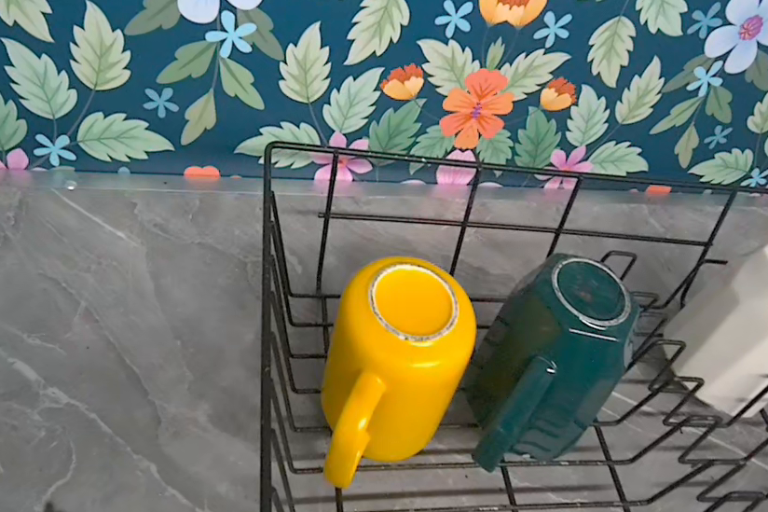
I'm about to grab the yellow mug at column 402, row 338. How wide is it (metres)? Approx. 0.073 m
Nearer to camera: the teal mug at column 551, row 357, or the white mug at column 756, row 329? The teal mug
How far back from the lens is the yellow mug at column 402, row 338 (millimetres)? Approx. 335 mm
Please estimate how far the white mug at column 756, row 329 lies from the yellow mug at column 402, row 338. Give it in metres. Approx. 0.261 m
